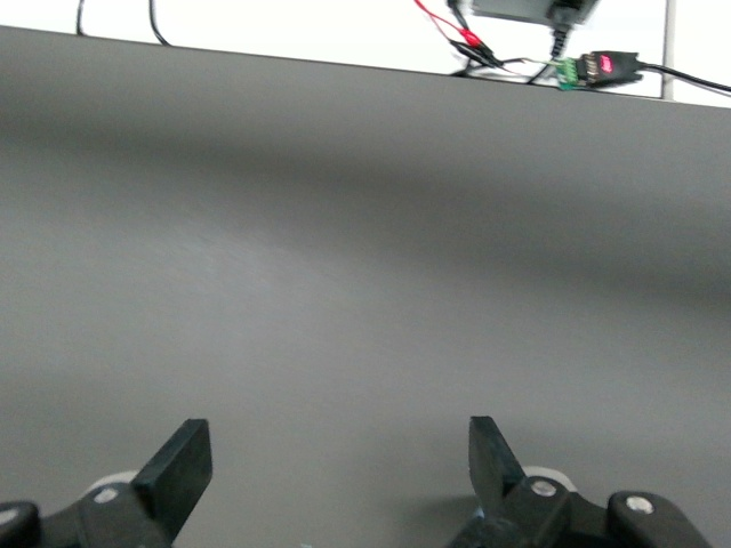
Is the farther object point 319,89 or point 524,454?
point 319,89

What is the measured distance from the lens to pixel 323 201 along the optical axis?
445mm

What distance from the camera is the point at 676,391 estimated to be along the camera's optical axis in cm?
41.3

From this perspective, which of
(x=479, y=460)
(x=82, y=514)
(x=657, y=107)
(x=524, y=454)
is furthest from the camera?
(x=657, y=107)

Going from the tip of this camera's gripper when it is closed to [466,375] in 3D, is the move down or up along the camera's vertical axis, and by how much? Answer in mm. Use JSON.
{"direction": "down", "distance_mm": 29}

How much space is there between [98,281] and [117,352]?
74mm

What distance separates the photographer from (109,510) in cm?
9.9

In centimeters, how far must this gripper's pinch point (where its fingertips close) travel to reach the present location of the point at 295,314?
27.5

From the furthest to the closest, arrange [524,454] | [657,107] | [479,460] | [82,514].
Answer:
[657,107] > [524,454] > [479,460] > [82,514]

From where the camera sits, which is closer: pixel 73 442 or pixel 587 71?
pixel 73 442

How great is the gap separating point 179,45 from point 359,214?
0.276 meters

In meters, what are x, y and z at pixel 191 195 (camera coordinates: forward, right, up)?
(0.449, -0.181, 0.085)

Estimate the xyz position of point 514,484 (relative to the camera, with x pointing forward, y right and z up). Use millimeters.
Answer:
(113, 37, -53)

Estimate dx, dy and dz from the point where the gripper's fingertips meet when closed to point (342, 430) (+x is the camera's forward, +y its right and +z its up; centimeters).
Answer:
(25.2, -1.5, -8.1)

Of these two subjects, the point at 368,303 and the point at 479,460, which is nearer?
the point at 479,460

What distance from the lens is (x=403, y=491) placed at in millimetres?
408

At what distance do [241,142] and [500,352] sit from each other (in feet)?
1.096

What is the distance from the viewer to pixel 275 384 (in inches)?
16.64

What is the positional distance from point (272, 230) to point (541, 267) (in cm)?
26.8

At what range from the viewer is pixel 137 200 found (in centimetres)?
45.0

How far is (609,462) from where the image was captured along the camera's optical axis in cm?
40.7

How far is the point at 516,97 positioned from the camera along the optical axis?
45.4 cm

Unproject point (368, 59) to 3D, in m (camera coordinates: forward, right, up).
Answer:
(0.470, -0.001, 0.234)

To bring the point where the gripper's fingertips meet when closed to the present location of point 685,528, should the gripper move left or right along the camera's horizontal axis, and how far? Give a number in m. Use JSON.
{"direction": "right", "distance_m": 0.076}

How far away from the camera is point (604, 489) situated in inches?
15.89

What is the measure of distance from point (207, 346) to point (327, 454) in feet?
0.508

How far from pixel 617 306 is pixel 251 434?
14.60 inches
